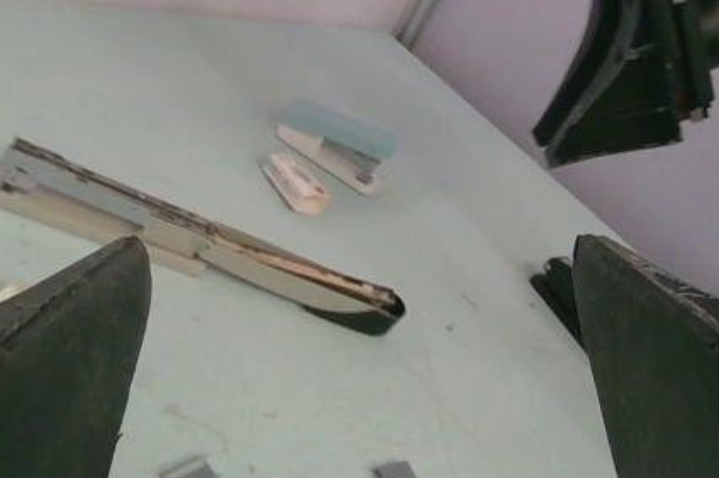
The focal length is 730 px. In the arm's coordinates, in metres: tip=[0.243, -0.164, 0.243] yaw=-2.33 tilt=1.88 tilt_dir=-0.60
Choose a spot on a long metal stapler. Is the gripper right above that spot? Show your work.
Long metal stapler: pixel (43, 187)
Going straight down, the gripper lands: below the image
Gap right in the image ≈ -0.115 m
Gap up in the image ≈ 0.265 m
Image right, in the arm's axes = (cos(yaw), sin(yaw)) = (cos(-2.33), sin(-2.33)) = (-0.688, -0.725)
Image up, in the arm's axes = (-sin(yaw), cos(yaw)) = (0.725, -0.688)
Move = gap right · image right + gap up · image up = -0.115 · (-0.688, -0.725) + 0.265 · (0.725, -0.688) = (0.271, -0.099) m
New position = tip + move = (0.243, -0.164) + (0.271, -0.099) = (0.514, -0.263) m
Distance to move = √(0.271² + (-0.099)²) = 0.289 m
Lined up (within 0.02 m)? 0.289 ≥ 0.02, so no
